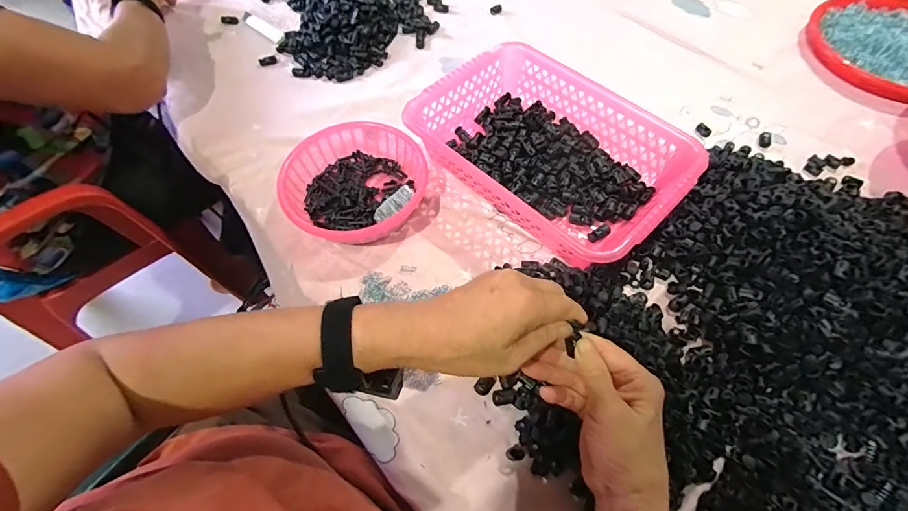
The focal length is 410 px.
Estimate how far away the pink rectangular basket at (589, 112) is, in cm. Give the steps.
Edge pixels: (456, 67), (657, 225)
Real span: about 31.7 cm
Span in pixels = sqrt((657 - 456)^2 + (225 - 67)^2) = 256 px
Depth = focal length * real span / span in pixels = 410 * 31.7 / 256 = 50.8 cm
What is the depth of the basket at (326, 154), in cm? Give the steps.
Edge pixels: (276, 182), (427, 182)
Real span: about 18.5 cm
Span in pixels = 427 - 276 = 151 px
Depth = focal length * real span / span in pixels = 410 * 18.5 / 151 = 50.2 cm
